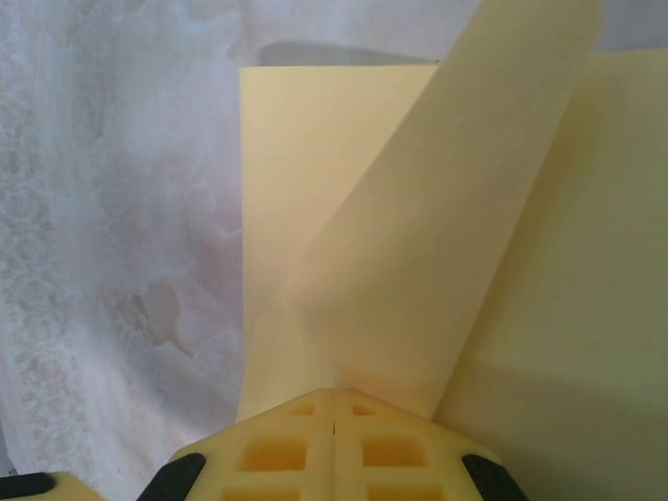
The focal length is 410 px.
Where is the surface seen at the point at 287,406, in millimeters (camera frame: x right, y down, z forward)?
(-9, 30, 80)

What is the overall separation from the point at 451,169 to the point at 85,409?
0.27 meters

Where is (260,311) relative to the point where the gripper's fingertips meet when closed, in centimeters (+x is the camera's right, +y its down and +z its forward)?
(-2.0, -2.0, 1.5)

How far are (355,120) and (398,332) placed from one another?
0.04 meters

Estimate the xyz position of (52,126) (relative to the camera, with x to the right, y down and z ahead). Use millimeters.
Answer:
(-135, -62, 195)

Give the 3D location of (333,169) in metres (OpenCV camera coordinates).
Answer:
(0.000, -0.017, 0.082)

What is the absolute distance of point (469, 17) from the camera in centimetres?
6.3

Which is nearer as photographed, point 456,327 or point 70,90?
point 456,327

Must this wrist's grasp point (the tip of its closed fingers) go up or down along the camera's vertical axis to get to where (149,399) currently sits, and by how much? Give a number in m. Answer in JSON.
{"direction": "down", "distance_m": 0.025}

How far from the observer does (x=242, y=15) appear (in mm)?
95

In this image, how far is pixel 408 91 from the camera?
2.68 inches

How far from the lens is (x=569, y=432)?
6.3 centimetres

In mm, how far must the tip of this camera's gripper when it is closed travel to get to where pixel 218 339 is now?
50

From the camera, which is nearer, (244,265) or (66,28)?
(244,265)

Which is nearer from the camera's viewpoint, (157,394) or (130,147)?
(130,147)

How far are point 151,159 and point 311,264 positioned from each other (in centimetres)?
7.8

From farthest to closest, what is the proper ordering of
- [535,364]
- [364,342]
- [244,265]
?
[244,265] → [364,342] → [535,364]

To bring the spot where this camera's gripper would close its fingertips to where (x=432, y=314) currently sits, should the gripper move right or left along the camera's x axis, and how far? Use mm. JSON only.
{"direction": "right", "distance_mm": 17}

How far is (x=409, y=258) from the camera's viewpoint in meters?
0.07

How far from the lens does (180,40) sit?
0.11 m

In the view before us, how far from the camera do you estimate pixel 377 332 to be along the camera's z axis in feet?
0.27

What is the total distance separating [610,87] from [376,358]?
6.0 centimetres

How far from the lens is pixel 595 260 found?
57 mm

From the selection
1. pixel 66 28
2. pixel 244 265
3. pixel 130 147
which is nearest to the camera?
pixel 244 265

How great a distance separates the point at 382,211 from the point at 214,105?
61 mm

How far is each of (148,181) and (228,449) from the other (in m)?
0.10

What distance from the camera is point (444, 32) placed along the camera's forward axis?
0.07 m
